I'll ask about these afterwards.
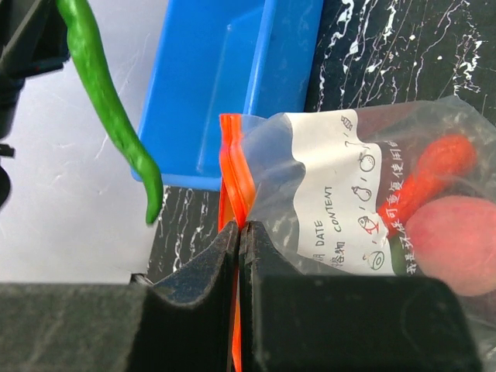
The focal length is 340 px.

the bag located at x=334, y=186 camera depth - 7.1 inches
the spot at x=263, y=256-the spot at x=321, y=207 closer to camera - the spot at x=263, y=256
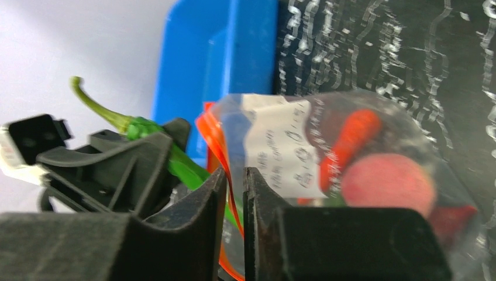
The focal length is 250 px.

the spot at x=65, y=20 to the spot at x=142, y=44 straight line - 6.9 inches
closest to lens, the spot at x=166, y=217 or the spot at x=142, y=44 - the spot at x=166, y=217
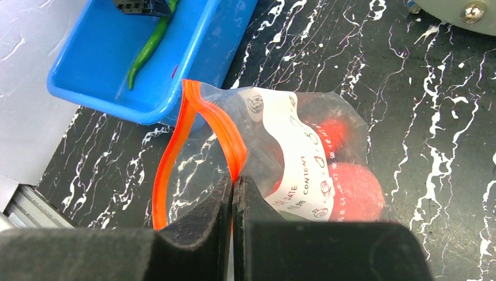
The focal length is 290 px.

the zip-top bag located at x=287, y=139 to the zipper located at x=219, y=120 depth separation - 1.2 inches
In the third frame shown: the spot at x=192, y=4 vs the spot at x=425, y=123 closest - the spot at x=425, y=123
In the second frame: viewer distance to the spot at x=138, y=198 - 7.9 inches
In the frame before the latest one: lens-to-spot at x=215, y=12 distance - 23.2 inches
